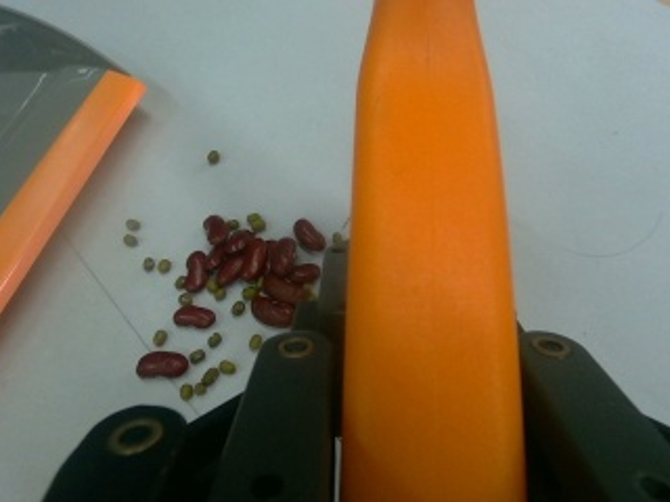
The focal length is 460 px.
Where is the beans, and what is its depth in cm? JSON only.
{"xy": [227, 277], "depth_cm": 16.5}
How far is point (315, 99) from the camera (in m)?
0.211
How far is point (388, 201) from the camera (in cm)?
7.6
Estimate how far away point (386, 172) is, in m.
0.078
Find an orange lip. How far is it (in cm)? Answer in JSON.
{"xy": [15, 220], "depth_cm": 16.4}
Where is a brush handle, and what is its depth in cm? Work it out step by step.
Pixel: (430, 260)
Opposite edges: (350, 251), (509, 251)
Apparent size = 509 - 350 = 159 px
Actual size ~ 2.6 cm
Depth = focal length * actual size / apparent size = 460 * 2.6 / 159 = 7.5 cm
